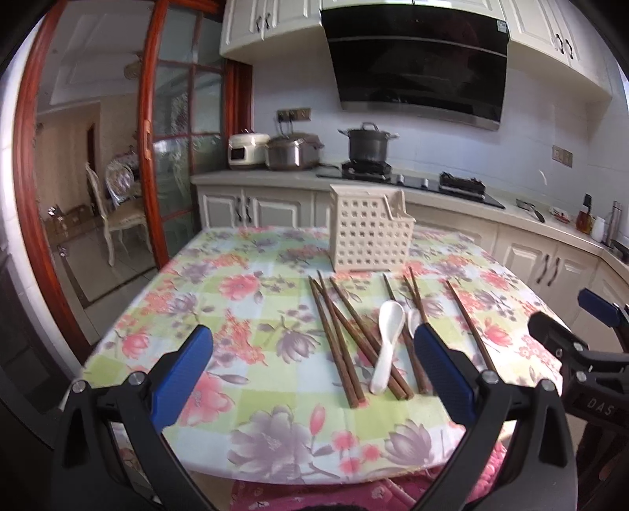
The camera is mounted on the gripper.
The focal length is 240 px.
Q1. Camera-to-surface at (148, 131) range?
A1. About 96.7cm.

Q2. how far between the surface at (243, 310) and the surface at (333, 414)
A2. It's about 20.4cm.

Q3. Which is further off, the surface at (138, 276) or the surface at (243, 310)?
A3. the surface at (138, 276)

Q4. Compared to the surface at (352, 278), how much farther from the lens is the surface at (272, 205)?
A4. 66.0cm behind.

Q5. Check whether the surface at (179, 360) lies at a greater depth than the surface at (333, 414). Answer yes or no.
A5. no

